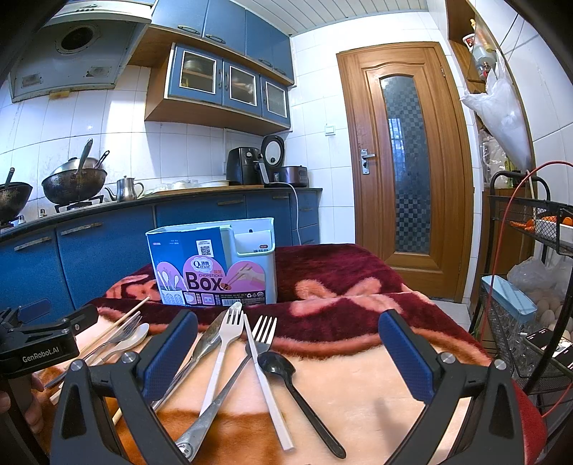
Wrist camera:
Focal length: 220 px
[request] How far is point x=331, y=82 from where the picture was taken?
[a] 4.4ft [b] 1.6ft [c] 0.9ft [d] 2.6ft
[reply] [a]
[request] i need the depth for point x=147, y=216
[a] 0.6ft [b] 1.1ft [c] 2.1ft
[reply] [c]
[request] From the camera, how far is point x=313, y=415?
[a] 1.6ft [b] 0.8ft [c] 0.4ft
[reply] [c]
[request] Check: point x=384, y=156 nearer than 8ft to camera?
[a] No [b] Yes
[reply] [b]
